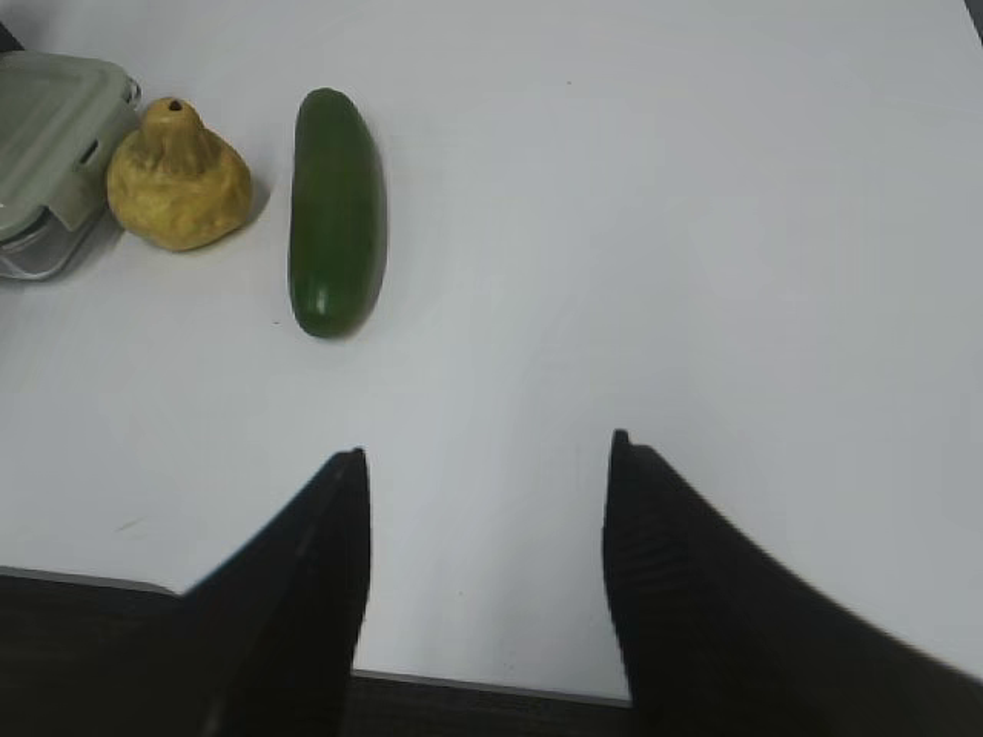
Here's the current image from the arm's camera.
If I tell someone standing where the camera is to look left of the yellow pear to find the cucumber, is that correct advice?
no
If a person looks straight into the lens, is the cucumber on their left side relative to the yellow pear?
yes
